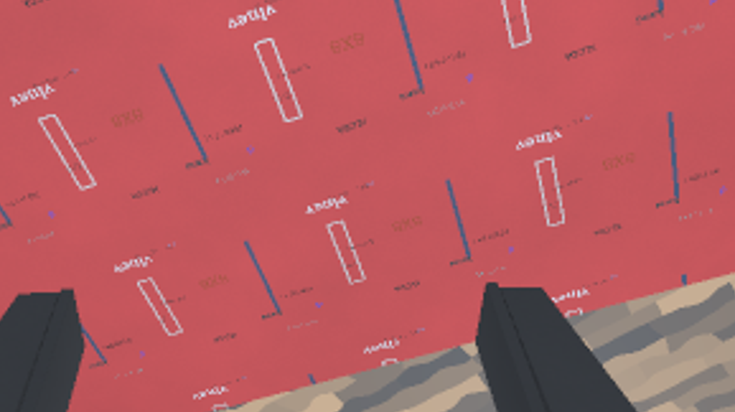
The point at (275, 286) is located 5 inches from the end effector's fingertips.
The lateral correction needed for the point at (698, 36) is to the right.
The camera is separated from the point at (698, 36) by 8 inches.
